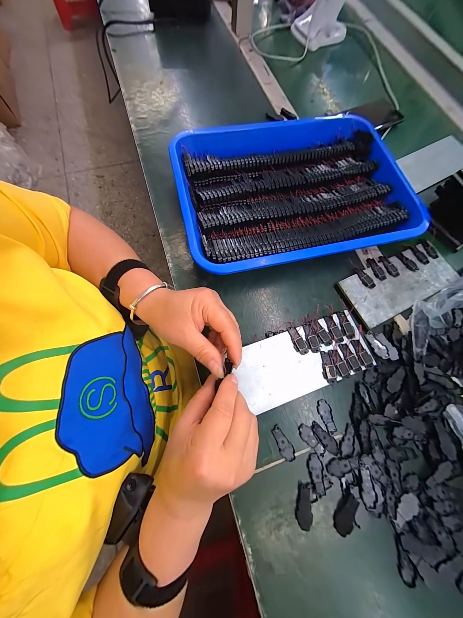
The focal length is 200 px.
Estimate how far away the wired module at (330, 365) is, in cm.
25.7
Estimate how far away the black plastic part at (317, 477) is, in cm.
23.5
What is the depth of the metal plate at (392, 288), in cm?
30.8
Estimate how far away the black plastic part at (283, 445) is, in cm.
24.4
